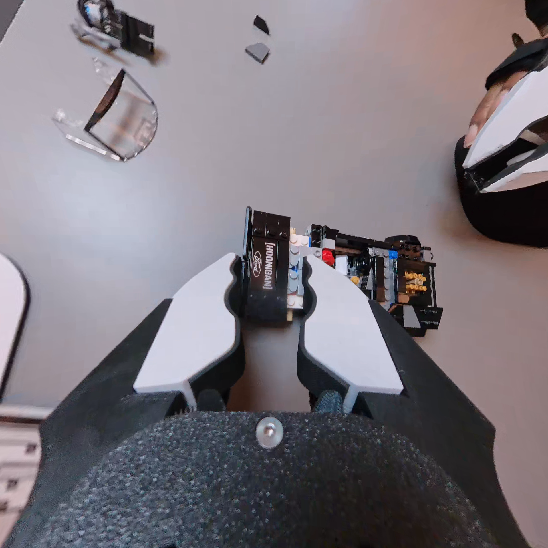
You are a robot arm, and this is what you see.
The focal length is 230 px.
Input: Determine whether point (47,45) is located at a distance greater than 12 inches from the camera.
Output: no
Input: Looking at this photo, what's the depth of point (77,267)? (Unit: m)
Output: 0.127 metres
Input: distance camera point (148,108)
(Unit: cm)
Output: 15.3 centimetres
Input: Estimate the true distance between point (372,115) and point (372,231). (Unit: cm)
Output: 11.8 centimetres
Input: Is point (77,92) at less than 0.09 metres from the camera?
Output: no
